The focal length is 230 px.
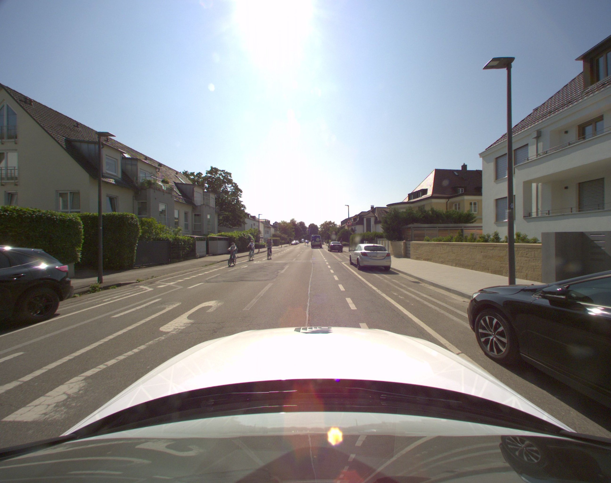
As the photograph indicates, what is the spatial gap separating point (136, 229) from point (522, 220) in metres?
22.3

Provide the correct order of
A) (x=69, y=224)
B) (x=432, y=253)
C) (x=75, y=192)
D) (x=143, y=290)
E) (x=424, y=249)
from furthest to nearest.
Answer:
1. (x=75, y=192)
2. (x=424, y=249)
3. (x=432, y=253)
4. (x=69, y=224)
5. (x=143, y=290)

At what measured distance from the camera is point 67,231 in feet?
31.8

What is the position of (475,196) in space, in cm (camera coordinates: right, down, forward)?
(2086, -539, 2874)

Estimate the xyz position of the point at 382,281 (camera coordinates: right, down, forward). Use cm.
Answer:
(275, 153, 866)

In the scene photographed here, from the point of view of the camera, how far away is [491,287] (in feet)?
10.7

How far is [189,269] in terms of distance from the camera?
13.6 metres

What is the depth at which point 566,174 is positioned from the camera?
11535 mm

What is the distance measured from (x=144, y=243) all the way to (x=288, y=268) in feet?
32.2

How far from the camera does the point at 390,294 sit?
650cm

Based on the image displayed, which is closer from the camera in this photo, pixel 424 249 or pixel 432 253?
pixel 432 253

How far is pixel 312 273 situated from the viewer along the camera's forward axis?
10.6 metres

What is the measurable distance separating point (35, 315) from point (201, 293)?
3.21 m

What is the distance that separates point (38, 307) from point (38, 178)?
18.5 metres

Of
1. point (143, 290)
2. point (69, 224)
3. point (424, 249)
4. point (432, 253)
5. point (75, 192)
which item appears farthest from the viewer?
point (75, 192)

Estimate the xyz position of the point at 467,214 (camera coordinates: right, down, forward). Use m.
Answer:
(14.15, -2.29, 20.52)

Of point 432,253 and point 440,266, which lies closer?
point 440,266

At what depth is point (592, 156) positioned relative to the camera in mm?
9587

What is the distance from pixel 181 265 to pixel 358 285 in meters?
13.0

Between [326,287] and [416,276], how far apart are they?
14.8ft

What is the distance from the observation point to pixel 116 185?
18191 mm

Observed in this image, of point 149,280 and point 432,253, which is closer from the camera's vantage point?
point 149,280

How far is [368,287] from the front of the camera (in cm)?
747
